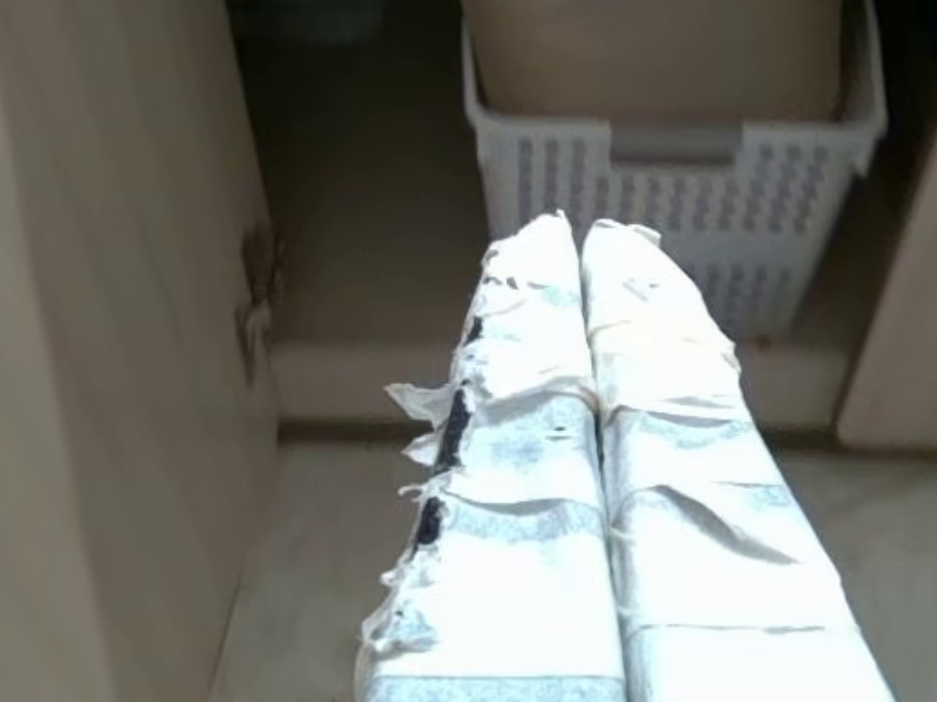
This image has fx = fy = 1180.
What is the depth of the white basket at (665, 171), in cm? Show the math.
Physical size ≈ 25.1 cm
Edges: (487, 207), (882, 129)
Apparent size = √((882 - 487)² + (207 - 129)²) = 403 px
Depth = focal length × physical size / apparent size = 1180 × 25.1 / 403 = 73.5 cm
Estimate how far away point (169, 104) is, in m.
0.592
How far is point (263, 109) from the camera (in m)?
1.051
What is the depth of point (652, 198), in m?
0.759
